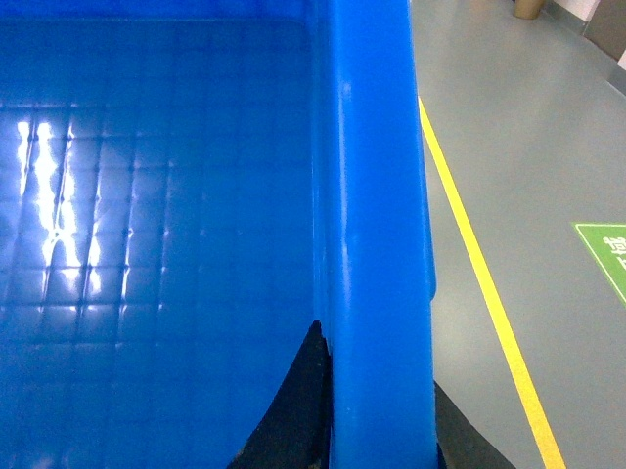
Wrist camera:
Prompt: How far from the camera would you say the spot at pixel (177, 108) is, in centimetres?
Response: roughly 24.7 centimetres

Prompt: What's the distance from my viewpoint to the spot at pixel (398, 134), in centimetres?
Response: roughly 7.1 centimetres

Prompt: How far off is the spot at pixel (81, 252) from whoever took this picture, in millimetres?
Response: roughly 228 millimetres

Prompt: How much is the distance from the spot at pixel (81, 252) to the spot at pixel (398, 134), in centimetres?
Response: roughly 22.2 centimetres

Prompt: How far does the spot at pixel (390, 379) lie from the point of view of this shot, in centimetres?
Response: roughly 6.4 centimetres

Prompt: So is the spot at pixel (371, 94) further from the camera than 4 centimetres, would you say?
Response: yes

